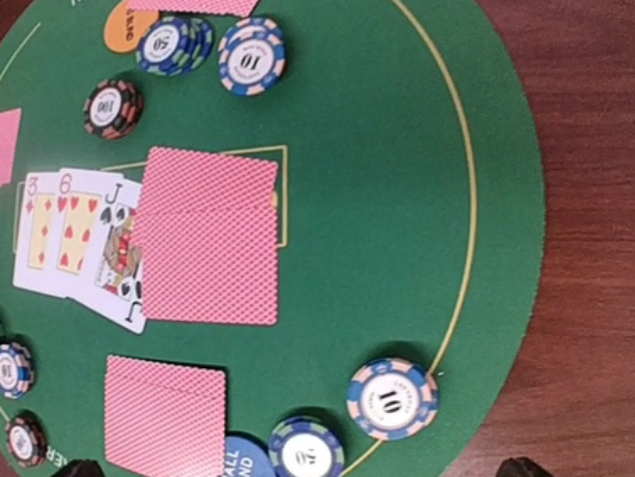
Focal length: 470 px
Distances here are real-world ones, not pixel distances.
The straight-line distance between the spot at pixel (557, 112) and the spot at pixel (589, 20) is 64 mm.
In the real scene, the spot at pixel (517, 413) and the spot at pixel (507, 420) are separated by 6 mm, point to point.
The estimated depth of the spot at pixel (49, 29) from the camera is 327 mm.
